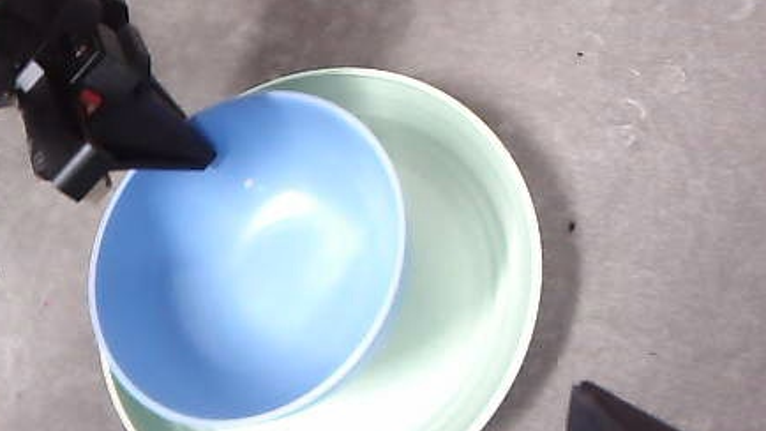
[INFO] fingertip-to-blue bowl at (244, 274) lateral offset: left 0.015 m
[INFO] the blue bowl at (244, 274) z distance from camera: 0.366 m
